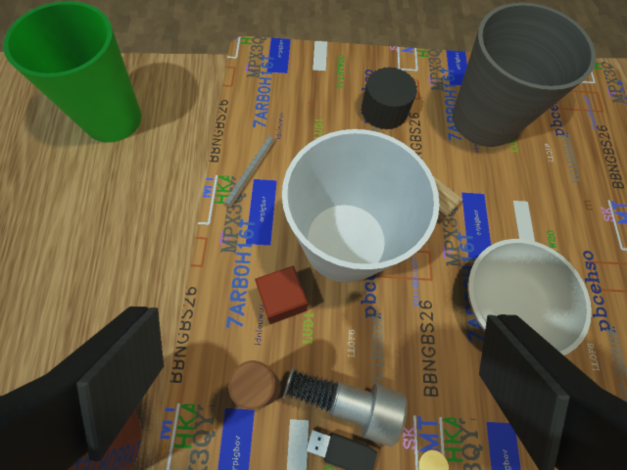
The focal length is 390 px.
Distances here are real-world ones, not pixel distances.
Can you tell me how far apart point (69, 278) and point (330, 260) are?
194 mm

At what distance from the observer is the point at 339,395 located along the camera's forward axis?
9.04 inches

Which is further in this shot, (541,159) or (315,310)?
(541,159)

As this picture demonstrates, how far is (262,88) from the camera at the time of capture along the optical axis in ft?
1.133

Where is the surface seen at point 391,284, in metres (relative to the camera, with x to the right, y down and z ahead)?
(0.056, 0.036, 0.282)

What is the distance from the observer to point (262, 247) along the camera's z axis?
28.9cm

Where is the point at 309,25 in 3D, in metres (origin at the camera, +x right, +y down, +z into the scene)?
(-0.016, -0.744, 1.393)

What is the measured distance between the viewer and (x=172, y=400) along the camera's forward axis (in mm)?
247

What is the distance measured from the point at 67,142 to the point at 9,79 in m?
0.090

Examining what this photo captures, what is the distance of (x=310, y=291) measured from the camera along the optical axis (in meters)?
0.278

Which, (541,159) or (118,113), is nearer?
(118,113)

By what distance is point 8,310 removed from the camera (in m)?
0.265

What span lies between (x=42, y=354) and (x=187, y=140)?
185mm

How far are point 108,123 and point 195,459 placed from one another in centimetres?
24.3

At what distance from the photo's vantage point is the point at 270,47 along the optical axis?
0.364 meters

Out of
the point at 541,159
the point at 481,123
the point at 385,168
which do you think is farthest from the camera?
the point at 541,159

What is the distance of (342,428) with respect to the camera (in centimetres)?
24.5

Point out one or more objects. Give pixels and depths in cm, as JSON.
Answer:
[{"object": "block", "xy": [281, 295], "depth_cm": 24.9}, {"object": "cup", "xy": [359, 203], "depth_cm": 29.6}, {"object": "bolt", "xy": [354, 404], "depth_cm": 22.8}, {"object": "coin", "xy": [432, 461], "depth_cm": 23.9}, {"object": "cylinder", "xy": [254, 385], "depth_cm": 18.1}, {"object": "bowl", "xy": [531, 291], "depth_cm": 28.1}]
